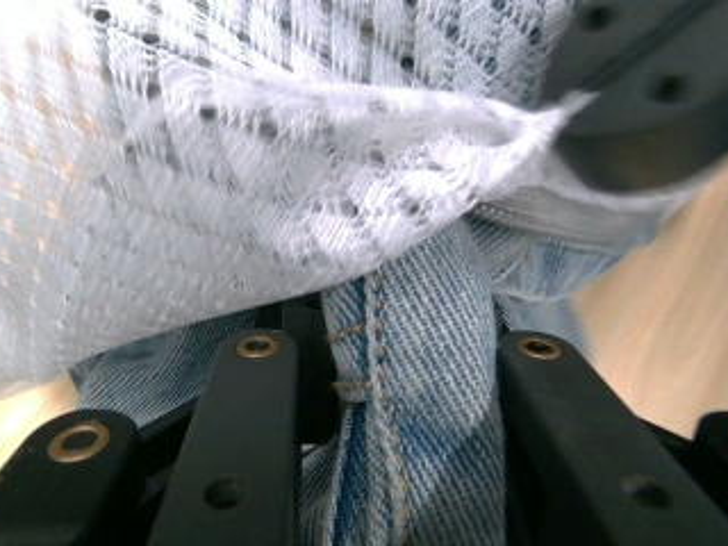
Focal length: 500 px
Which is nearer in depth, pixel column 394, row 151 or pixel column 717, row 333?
pixel column 394, row 151

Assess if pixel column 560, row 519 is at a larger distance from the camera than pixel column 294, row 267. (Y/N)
N

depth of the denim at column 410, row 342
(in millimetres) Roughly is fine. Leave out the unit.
73

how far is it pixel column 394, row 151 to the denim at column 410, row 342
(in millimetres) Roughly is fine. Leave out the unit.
28

